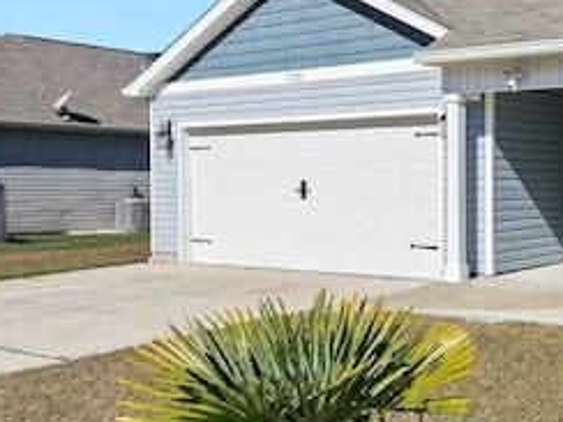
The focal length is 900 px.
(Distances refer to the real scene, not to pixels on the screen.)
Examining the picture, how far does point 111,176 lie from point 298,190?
1182 centimetres

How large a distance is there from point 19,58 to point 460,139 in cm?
1729

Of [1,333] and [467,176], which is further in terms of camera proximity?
[467,176]

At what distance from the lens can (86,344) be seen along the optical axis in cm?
834

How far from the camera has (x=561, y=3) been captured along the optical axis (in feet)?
38.2

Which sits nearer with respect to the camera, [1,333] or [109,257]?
[1,333]

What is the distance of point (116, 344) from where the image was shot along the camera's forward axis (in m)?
8.27

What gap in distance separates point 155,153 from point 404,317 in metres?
12.7

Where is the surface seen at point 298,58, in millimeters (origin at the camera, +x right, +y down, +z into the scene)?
(286, -2237, 13429)

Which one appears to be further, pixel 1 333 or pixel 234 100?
pixel 234 100

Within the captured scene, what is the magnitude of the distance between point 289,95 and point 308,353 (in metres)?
10.8

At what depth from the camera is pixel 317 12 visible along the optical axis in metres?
13.2

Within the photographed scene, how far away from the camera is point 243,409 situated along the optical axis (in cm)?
271

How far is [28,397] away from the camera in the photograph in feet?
21.1

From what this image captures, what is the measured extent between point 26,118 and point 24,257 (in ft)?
20.5

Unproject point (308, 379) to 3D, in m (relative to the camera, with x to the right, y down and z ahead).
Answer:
(0.09, 0.53, 2.84)

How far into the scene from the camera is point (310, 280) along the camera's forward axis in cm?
1255

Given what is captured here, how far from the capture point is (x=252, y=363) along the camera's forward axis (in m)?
2.94

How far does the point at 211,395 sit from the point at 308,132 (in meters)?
10.9

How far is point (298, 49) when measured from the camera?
529 inches

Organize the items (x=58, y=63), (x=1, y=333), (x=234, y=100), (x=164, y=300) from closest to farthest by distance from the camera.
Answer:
(x=1, y=333), (x=164, y=300), (x=234, y=100), (x=58, y=63)

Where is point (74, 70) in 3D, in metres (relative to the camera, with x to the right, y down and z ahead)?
(-5.62, -3.88, 26.24)

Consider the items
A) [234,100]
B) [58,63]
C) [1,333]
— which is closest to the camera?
[1,333]
